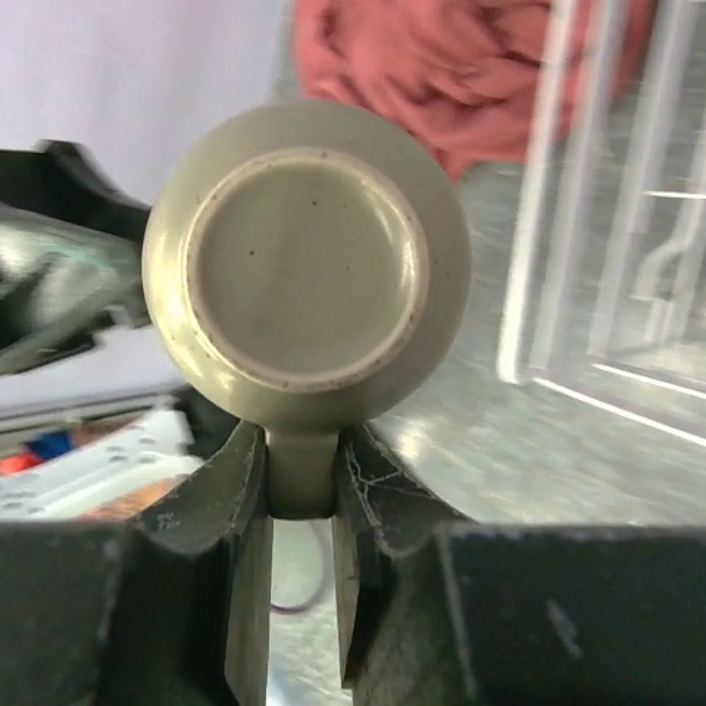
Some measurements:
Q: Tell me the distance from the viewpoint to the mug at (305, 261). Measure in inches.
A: 3.7in
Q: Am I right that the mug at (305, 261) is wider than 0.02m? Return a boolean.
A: true
